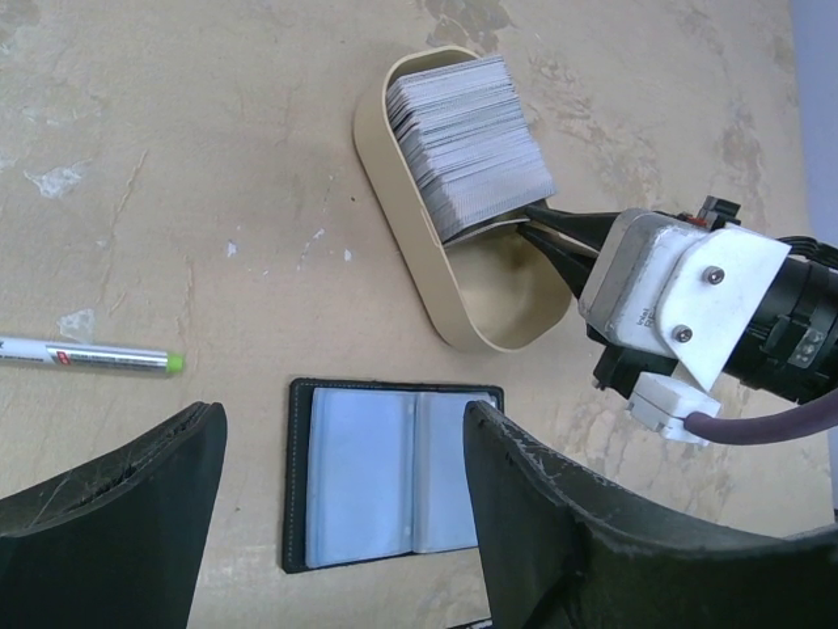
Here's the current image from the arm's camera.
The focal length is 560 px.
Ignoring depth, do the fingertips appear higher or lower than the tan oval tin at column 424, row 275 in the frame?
In the frame, the fingertips appear lower than the tan oval tin at column 424, row 275.
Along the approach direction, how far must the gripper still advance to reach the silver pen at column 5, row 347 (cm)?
Estimated 7.1cm.
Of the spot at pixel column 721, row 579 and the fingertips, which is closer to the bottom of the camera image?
The spot at pixel column 721, row 579 is nearer the bottom of the camera image than the fingertips.
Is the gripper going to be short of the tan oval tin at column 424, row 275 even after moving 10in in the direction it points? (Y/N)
N.
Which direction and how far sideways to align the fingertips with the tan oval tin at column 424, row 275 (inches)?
Close to 1.6in right.
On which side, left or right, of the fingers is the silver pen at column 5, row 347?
That's left.
